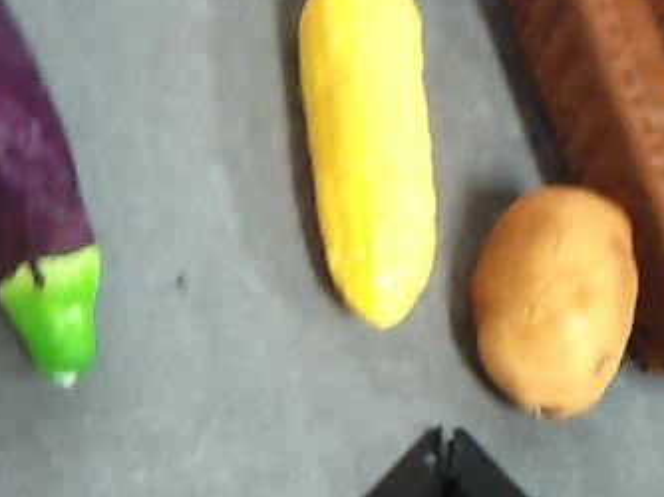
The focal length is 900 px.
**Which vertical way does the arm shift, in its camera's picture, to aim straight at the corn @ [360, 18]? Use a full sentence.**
Going by the hand-eye camera, the hand must shift toward the corn up.

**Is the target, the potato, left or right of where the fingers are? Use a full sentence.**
Aligning the TCP with the potato requires a shift to the right.

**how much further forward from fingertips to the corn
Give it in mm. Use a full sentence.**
The approach-axis offset between the TCP and the corn is 209 mm.

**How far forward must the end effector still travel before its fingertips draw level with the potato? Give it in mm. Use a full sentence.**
Projected onto the approach axis, the distance from the fingertips to the potato comes to 189 mm.

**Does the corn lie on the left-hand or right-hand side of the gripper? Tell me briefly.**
The corn is positioned to the gripper's left.

